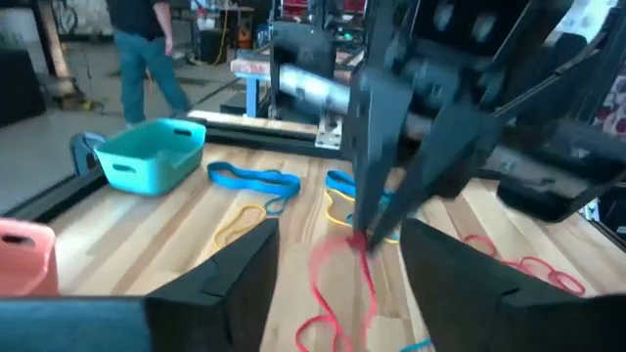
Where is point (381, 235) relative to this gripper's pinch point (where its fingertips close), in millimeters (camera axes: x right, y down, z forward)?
(17, 4, 19)

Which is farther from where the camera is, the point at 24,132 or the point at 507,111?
the point at 24,132

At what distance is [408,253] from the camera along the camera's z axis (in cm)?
9.9

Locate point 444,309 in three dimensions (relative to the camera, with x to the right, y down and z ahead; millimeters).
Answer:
(32, 33, 79)

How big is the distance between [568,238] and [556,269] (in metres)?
0.096

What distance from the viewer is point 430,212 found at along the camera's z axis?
46.7cm

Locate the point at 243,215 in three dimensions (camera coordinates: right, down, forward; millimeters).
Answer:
(-94, 48, 416)

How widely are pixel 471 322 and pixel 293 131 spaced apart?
61.7 centimetres

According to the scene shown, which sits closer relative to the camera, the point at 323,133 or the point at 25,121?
the point at 323,133

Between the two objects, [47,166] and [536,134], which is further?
[47,166]

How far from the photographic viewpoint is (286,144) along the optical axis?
606mm

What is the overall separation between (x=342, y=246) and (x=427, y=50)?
26.4cm

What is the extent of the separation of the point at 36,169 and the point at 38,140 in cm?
56.2

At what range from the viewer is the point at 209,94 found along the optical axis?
394.3 centimetres

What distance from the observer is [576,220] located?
1.599ft

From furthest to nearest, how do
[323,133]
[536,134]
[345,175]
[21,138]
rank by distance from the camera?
[21,138] > [323,133] > [345,175] > [536,134]

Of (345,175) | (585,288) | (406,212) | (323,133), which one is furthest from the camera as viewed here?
(323,133)

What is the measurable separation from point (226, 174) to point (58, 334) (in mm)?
475

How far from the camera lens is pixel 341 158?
598mm

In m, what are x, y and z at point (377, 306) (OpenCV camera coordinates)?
(0.060, 0.124, 0.306)

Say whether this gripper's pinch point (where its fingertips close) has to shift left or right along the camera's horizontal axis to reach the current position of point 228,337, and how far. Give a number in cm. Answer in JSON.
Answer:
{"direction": "left", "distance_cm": 2.7}

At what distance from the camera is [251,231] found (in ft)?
0.305

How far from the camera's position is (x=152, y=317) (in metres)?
0.036

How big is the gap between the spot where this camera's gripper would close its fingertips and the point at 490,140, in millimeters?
87

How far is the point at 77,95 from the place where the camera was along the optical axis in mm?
3481

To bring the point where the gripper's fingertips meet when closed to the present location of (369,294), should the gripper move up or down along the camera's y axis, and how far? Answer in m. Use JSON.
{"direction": "down", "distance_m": 0.097}

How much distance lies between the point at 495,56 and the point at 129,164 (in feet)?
1.350
